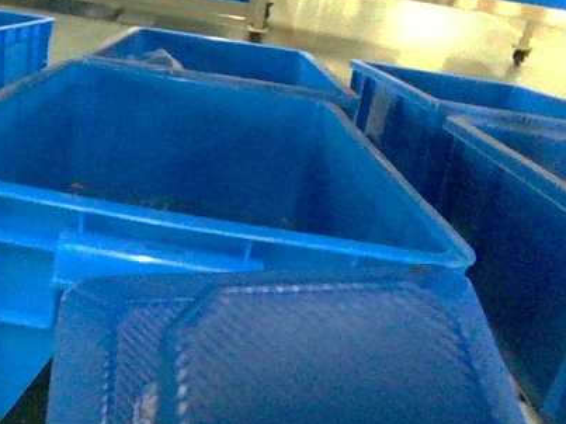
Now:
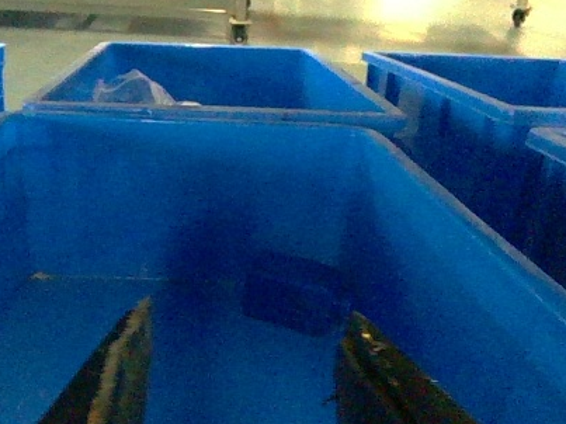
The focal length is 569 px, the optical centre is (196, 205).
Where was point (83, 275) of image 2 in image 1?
[107, 189]
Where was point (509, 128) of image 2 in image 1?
[434, 116]
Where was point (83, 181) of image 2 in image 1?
[117, 117]
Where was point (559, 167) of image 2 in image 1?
[461, 144]
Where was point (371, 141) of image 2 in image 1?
[328, 108]
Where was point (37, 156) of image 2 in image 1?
[86, 94]
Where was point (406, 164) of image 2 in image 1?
[344, 120]
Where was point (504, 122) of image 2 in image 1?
[432, 112]
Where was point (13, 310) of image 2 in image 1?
hidden
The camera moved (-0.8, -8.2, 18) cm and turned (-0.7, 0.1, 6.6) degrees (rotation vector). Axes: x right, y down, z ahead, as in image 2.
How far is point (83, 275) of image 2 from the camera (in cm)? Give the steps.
Match in image 1: (107, 189)
Lens distortion: small
Without the rotation = (107, 189) rotated by (0.7, -0.1, -6.6) degrees = (104, 192)
Parallax in y = 192 - 275 = -83 px
Pixels from centre = 192 - 205 = -13 px
Depth = (focal length × move down - pixels from centre × move ahead) / parallax = (569 × (-8.2) - (-13) × 18) / (-83) = (-4665.8 - (-234)) / (-83) = -4431.8 / (-83) = 53.4 cm
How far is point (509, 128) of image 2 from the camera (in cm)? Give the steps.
Match in image 1: (434, 116)
Lens distortion: small
Without the rotation = (434, 116) rotated by (0.7, -0.1, -6.6) degrees = (421, 82)
Parallax in x = 421 - 509 = -88 px
Pixels from centre = 421 - 196 = 225 px
Depth = (focal length × move right - pixels from centre × move ahead) / parallax = (569 × (-0.8) - 225 × 18) / (-88) = (-455.2 - 4050) / (-88) = -4505.2 / (-88) = 51.2 cm
